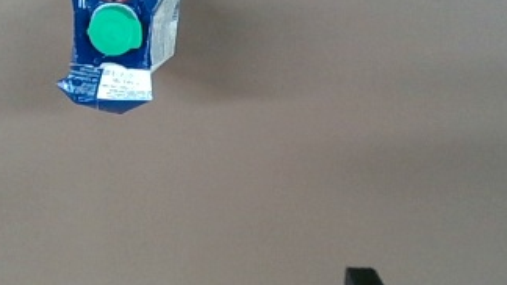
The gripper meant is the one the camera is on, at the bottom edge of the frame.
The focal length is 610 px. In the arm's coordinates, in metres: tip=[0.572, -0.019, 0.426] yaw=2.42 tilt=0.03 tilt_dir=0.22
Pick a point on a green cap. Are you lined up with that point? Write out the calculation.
Green cap: at (116, 27)
Where the gripper would land: (205, 61)
Error right in the image: about -0.051 m
Error up in the image: about 0.051 m
Image right, in the arm's axes = (cos(yaw), sin(yaw)) = (cos(2.42), sin(2.42)) = (-0.751, 0.661)
Image up, in the arm's axes = (-sin(yaw), cos(yaw)) = (-0.661, -0.751)
Move = error right * image right + error up * image up = -0.051 * (-0.751, 0.661) + 0.051 * (-0.661, -0.751) = (0.005, -0.072) m
Target = tip + move = (0.572, -0.019) + (0.005, -0.072) = (0.577, -0.091) m
Length of the move = sqrt(0.005^2 + (-0.072)^2) = 0.072 m
Lined up (within 0.02 m)? 0.072 >= 0.02, so no
